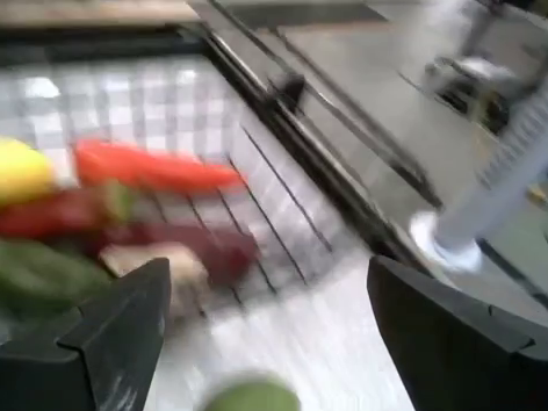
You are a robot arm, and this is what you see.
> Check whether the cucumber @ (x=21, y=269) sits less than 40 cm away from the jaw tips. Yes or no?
yes
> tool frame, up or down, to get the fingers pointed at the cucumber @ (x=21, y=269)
down
